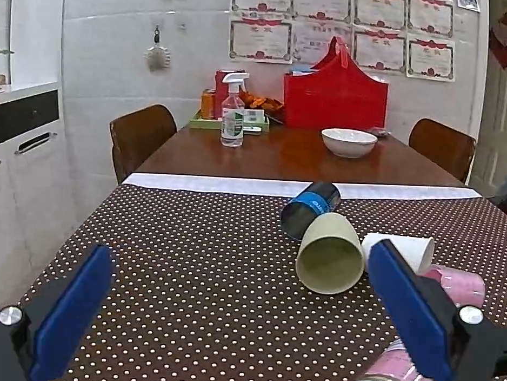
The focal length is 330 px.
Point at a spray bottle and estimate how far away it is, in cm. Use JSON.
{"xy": [234, 107], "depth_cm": 98.3}
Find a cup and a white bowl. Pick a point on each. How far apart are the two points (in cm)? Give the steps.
Cup: at (330, 261), depth: about 39.1 cm
White bowl: at (339, 146), depth: about 92.0 cm
Offset in the image plane: about 23.1 cm
Depth offset = 92.0 - 39.1 = 52.9 cm
Distance = sqrt(offset in the image plane^2 + depth offset^2) = sqrt(23.1^2 + 52.9^2) = 57.7 cm
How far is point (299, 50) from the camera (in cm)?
140.1
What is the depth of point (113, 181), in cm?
161.6
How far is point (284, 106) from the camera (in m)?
1.312
